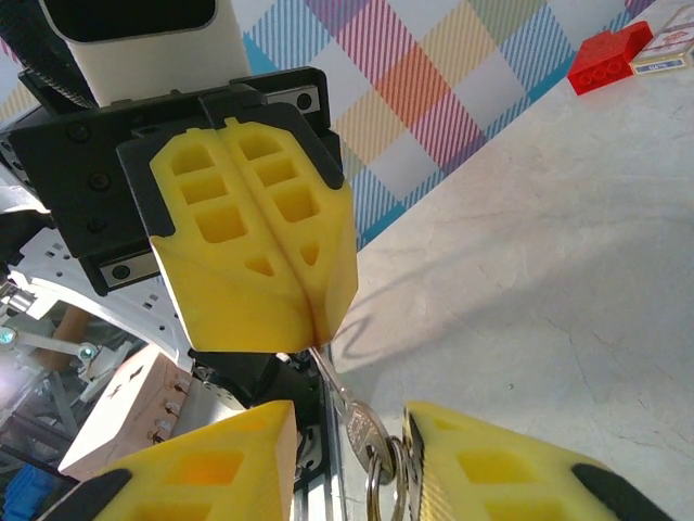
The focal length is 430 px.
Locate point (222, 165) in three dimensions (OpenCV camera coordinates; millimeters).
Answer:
(-31, -25, 109)

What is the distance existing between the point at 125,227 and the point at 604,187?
0.41 m

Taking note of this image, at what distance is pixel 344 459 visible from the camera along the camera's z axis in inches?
15.85

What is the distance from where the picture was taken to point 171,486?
6.1cm

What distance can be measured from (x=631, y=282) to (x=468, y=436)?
31.1 centimetres

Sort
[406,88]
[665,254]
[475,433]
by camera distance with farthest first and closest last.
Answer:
[406,88], [665,254], [475,433]

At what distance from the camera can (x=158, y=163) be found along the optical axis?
10.7cm

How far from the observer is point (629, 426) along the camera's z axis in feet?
0.83

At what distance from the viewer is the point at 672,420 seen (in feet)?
0.79

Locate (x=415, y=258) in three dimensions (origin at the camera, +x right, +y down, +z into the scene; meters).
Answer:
(0.095, -0.004, 0.550)

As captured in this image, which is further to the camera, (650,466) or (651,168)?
(651,168)

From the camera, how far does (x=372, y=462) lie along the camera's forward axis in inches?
3.29

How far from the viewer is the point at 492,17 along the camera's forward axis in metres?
0.61

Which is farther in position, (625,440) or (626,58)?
(626,58)

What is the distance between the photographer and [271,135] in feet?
0.39

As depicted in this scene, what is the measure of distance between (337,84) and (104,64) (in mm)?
555

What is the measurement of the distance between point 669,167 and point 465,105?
35.9cm

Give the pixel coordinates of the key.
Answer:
(345,405)
